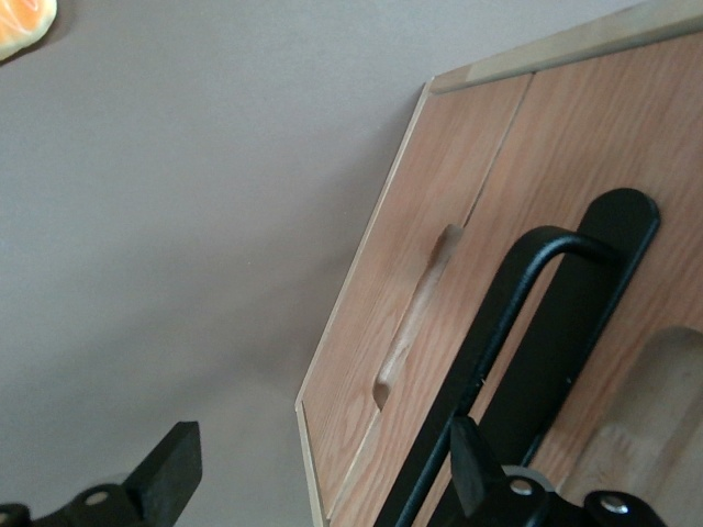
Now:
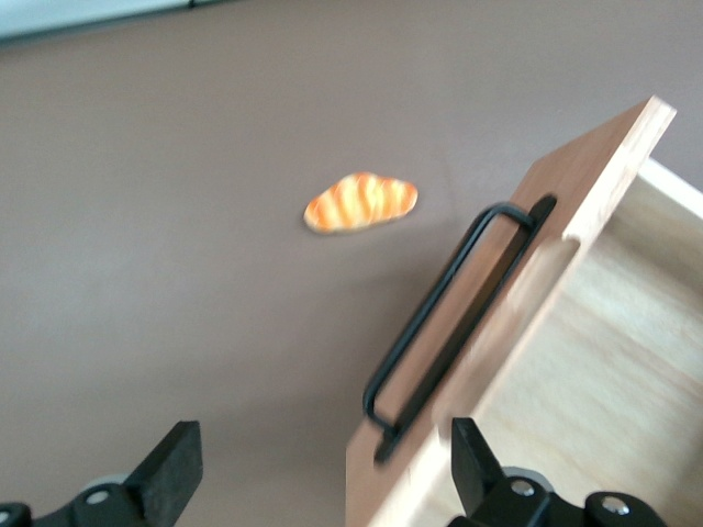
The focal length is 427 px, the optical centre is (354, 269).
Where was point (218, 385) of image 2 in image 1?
out of view
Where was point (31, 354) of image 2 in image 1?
out of view
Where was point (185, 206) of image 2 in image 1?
out of view
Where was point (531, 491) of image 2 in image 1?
on the gripper
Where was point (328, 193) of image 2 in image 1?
out of view
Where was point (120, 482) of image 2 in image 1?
on the gripper
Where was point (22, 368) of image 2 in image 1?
out of view
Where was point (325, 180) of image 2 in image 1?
out of view
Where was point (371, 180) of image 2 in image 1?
out of view
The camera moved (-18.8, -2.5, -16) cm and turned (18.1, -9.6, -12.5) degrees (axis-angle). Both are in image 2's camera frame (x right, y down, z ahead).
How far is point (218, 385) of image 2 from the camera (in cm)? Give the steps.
In image 1: out of view, so can't triangulate
Depth ≈ 50.9 cm
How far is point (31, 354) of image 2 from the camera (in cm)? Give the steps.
In image 1: out of view, so can't triangulate
Depth ≈ 50.3 cm
